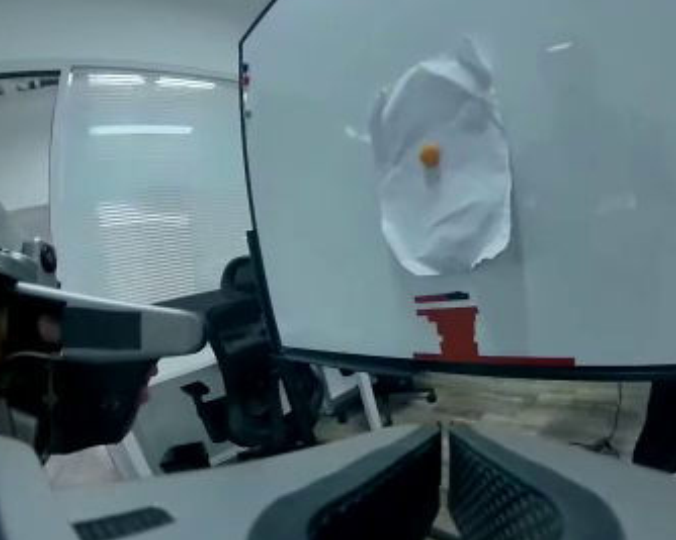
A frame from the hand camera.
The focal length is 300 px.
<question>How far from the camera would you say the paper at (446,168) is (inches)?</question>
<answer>Approximately 14.5 in</answer>
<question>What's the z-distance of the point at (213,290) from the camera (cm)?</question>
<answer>Approximately 187.5 cm</answer>
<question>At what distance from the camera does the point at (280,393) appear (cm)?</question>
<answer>Approximately 129.4 cm</answer>
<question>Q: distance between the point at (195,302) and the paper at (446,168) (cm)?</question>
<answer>Approximately 172.7 cm</answer>
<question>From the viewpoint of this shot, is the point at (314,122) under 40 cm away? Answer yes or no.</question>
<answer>No</answer>
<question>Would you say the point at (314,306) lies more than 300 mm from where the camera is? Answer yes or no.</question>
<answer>Yes</answer>
